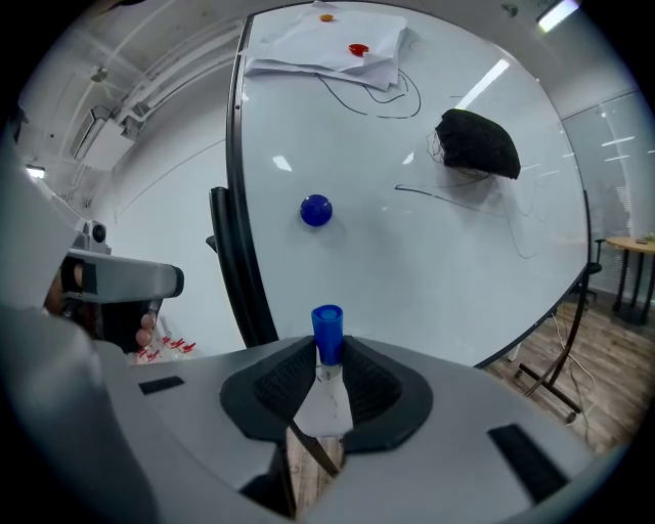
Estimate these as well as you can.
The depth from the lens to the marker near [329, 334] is 9.9 centimeters.
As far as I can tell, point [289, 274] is 15.3 centimeters from the camera.
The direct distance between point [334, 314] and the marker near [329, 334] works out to 1.4 centimeters.
